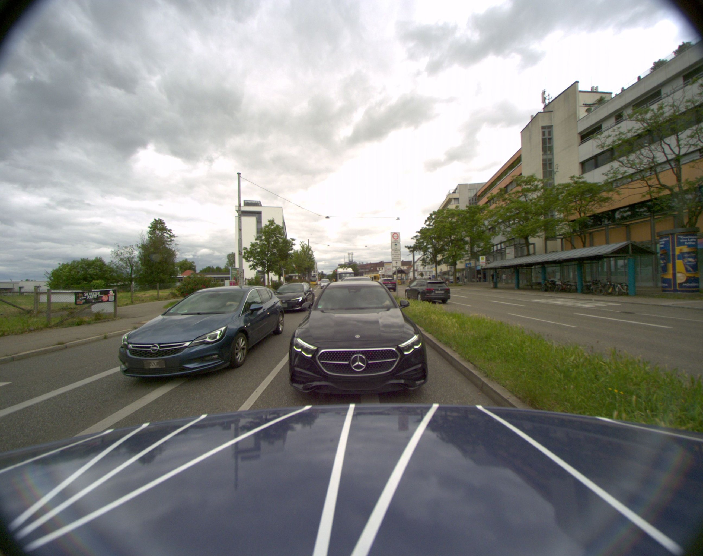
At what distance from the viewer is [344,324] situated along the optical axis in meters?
3.97

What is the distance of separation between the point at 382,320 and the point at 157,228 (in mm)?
63345

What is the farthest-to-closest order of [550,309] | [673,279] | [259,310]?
1. [673,279]
2. [550,309]
3. [259,310]

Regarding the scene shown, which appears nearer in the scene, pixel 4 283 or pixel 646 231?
pixel 646 231

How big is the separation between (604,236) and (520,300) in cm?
1845

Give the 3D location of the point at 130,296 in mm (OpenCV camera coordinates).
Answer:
(-14964, 1035, 16605)

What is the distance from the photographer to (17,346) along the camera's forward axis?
21.9 feet

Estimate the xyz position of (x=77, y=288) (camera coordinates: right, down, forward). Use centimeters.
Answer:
(-4010, 112, 3593)

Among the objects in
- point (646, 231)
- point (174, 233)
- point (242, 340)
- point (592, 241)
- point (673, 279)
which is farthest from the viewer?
point (174, 233)

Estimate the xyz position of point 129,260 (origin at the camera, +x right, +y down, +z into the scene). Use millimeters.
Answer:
(-40330, -3687, 44613)

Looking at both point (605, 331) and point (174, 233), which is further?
point (174, 233)

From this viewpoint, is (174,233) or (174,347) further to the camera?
(174,233)

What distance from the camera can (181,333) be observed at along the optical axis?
403 cm

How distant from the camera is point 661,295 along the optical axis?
15632 mm

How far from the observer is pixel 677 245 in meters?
14.8

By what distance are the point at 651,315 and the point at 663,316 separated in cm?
33

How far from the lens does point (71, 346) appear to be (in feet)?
21.5

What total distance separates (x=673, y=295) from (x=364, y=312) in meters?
21.5

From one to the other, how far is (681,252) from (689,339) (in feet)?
44.0

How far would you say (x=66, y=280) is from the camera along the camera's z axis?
35.5 m

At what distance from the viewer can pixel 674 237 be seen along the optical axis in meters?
14.9

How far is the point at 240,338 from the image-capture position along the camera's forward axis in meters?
4.51

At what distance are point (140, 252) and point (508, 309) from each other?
2326 inches
